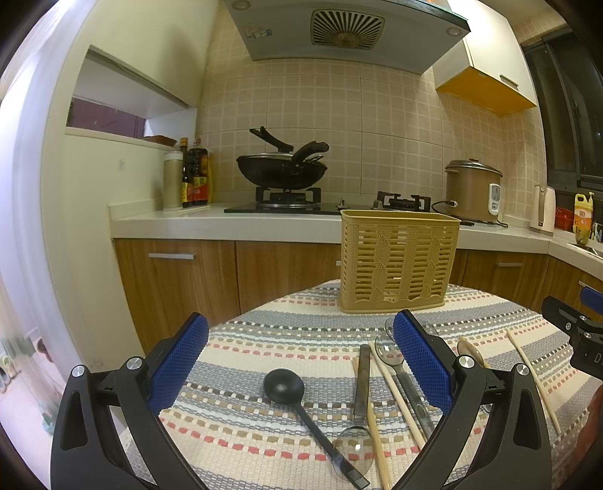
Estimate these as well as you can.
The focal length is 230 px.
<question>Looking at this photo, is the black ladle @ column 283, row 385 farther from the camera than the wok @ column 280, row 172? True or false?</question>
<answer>False</answer>
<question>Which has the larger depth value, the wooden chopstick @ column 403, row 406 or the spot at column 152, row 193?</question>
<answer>spot at column 152, row 193</answer>
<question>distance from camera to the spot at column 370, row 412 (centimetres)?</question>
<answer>16.2</answer>
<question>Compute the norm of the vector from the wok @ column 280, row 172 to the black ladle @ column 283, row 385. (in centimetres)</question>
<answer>58.8</answer>
